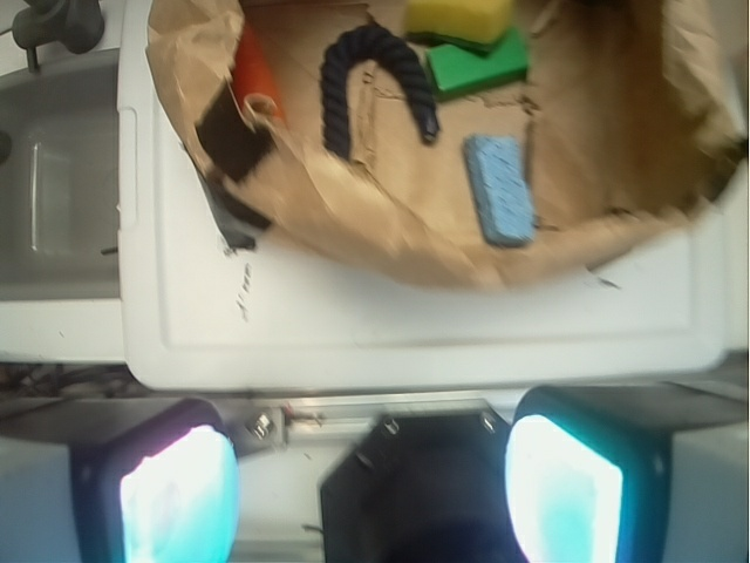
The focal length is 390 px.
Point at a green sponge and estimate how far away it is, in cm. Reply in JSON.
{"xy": [462, 73], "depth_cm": 23.4}
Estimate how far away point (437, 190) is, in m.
0.25
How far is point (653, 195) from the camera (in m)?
0.20
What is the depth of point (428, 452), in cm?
22.1
